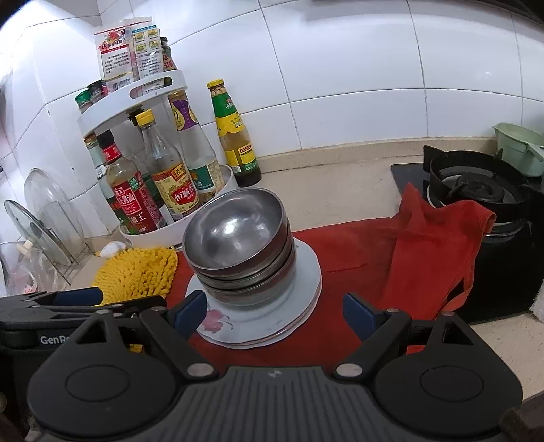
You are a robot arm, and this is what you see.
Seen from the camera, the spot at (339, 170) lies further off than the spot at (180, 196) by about 13.0 cm.
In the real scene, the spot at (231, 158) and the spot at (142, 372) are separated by 56.3 cm, point to point.
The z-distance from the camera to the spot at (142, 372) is 5.0 cm.
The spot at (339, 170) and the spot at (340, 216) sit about 18.4 cm from each other.
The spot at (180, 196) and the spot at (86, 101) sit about 32.0 cm from each other.
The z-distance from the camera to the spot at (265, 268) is 23.7 cm.
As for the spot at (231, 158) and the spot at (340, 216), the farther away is the spot at (231, 158).
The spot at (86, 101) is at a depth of 37.3 cm.
